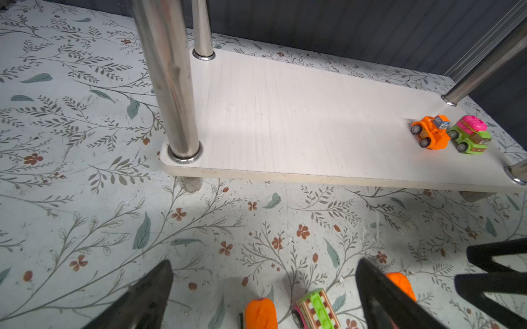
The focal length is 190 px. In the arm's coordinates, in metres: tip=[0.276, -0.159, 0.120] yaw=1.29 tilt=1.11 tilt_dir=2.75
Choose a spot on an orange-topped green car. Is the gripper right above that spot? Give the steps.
Orange-topped green car: pixel (261, 313)
Going straight down, the gripper lands at: (239, 290)
Error right in the picture ~ 0.014 m
Error up in the picture ~ -0.018 m
Picture right, in the arm's axes = (cos(yaw), sin(yaw)) = (cos(1.29), sin(1.29)) = (0.277, 0.961)
Picture up, in the arm's axes = (-sin(yaw), cos(yaw)) = (-0.961, 0.277)
Move = error right * picture right + error up * picture up = 0.014 * (0.277, 0.961) + (-0.018) * (-0.961, 0.277) = (0.021, 0.008) m
Target = tip + move = (0.276, -0.159) + (0.021, 0.008) = (0.297, -0.151) m
Length of the move = sqrt(0.021**2 + 0.008**2) = 0.022 m
Lined up (within 0.02 m)? 0.022 >= 0.02, so no
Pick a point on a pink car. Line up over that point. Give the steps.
Pink car: pixel (316, 310)
Going straight down, the gripper lands at: (239, 290)
Error right in the picture ~ 0.064 m
Error up in the picture ~ -0.016 m
Picture right, in the arm's axes = (cos(yaw), sin(yaw)) = (cos(1.29), sin(1.29)) = (0.277, 0.961)
Picture up, in the arm's axes = (-sin(yaw), cos(yaw)) = (-0.961, 0.277)
Move = error right * picture right + error up * picture up = 0.064 * (0.277, 0.961) + (-0.016) * (-0.961, 0.277) = (0.033, 0.057) m
Target = tip + move = (0.276, -0.159) + (0.033, 0.057) = (0.309, -0.102) m
Length of the move = sqrt(0.033**2 + 0.057**2) = 0.066 m
Already lined up (within 0.02 m)? 0.066 >= 0.02, so no
